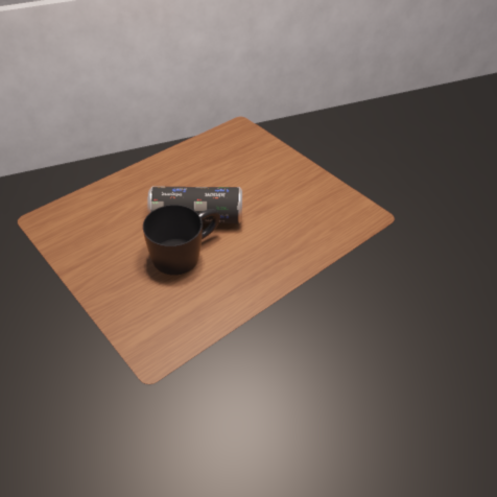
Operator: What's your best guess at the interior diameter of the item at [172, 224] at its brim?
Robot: 7.5 cm
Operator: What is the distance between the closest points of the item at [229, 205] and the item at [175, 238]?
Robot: 0.5 cm
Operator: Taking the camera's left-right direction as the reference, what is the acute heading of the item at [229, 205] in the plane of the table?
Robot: 1°
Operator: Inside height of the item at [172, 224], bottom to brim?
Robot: 5.9 cm
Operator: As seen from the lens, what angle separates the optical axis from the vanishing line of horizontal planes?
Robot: 46°
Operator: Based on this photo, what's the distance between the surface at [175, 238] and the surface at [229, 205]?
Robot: 9.0 cm
